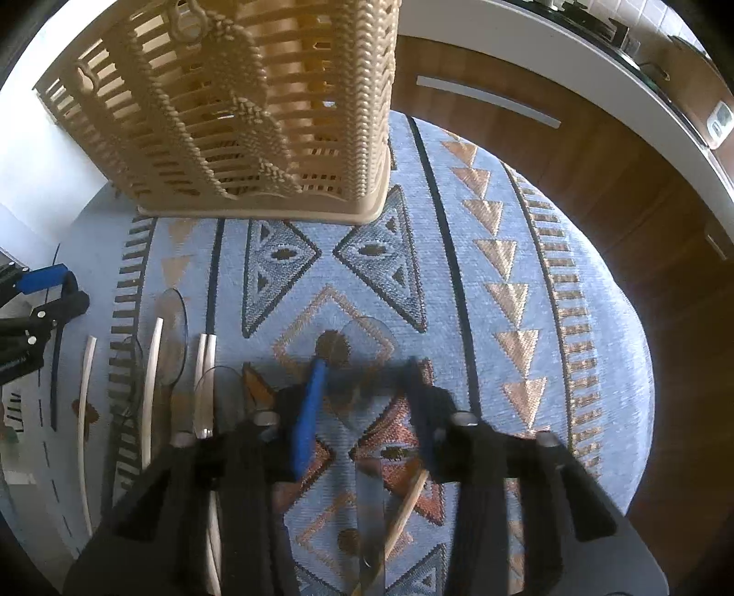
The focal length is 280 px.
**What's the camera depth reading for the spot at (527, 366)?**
I'd say 12.8 centimeters.

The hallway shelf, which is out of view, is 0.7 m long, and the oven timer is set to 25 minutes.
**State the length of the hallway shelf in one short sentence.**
The hallway shelf is 0.7 m long.

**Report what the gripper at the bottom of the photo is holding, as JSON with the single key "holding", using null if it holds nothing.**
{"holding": null}

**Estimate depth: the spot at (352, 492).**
It's about 11.1 centimeters away.

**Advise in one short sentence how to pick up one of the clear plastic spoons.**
Grip it gently by the handle so the thin plastic doesn't crack.

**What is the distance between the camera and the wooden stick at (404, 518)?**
The camera is 10.6 centimeters from the wooden stick at (404, 518).

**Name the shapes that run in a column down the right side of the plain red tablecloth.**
Triangles, but the cloth is patterned blue.

